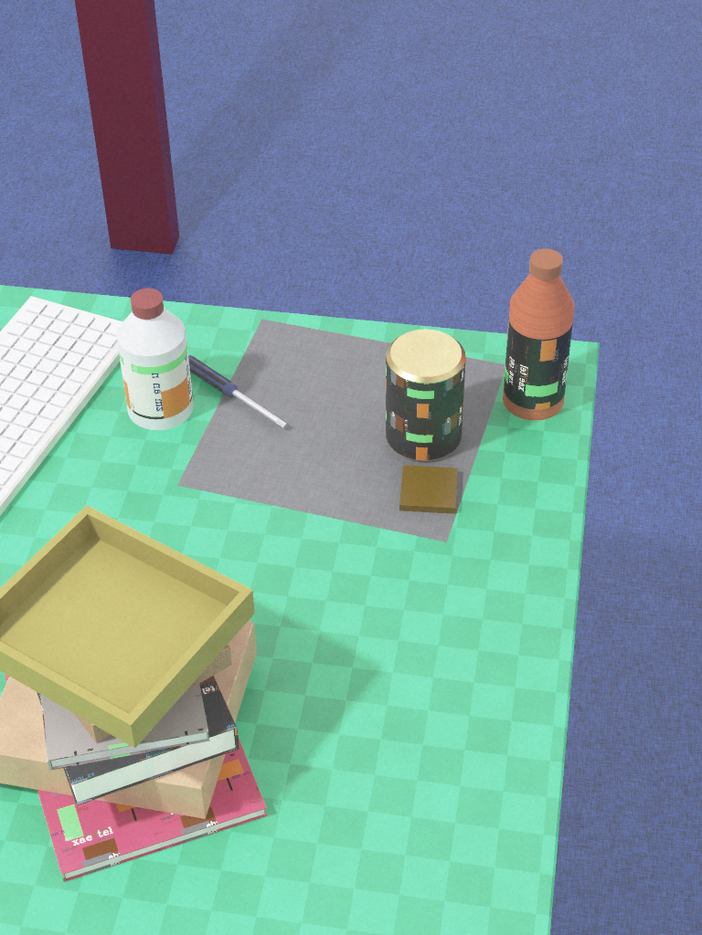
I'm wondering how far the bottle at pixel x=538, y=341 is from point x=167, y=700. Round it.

0.5m

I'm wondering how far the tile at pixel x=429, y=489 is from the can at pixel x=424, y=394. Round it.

0.1m

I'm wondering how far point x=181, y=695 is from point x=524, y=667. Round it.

0.3m

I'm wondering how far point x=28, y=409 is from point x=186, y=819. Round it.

0.5m

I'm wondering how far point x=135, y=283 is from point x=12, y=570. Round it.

1.6m

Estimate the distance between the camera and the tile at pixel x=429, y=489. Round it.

1.5m

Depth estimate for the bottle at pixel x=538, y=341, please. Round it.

1.5m

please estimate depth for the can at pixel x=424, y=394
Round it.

1.5m

